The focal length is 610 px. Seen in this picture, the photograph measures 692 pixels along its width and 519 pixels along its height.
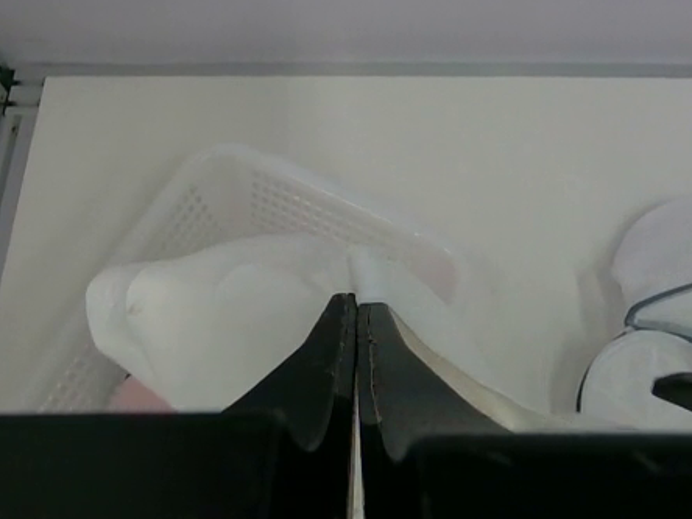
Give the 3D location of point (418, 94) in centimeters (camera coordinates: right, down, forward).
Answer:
(8.4, -19.1, 69.4)

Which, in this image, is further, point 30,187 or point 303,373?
point 30,187

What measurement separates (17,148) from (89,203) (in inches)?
4.92

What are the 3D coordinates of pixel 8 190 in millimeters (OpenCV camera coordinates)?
(-357, -73, 642)

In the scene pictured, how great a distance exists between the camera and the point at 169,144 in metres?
0.655

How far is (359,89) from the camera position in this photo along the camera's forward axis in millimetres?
693

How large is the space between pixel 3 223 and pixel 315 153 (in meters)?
0.331

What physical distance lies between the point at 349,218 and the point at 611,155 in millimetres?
336

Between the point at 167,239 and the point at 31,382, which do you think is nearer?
the point at 31,382

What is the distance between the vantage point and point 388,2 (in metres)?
0.636

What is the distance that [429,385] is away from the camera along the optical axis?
9.0 cm

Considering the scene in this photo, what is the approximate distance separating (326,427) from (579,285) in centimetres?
58.3

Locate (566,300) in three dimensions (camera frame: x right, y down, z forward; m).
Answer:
(0.217, 0.039, 0.598)

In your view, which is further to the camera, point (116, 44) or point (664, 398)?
point (116, 44)

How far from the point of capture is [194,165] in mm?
523

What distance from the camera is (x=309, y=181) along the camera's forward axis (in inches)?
20.49

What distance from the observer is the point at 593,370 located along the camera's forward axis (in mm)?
535

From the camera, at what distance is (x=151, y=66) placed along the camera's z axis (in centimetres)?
70.3

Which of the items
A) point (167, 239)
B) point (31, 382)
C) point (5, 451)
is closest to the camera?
point (5, 451)

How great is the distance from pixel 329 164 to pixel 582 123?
29.4cm

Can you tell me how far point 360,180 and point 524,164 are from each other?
0.594 ft

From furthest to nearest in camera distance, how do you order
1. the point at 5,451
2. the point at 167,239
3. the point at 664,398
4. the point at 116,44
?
1. the point at 116,44
2. the point at 167,239
3. the point at 664,398
4. the point at 5,451

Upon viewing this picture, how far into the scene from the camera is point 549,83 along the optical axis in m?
0.707
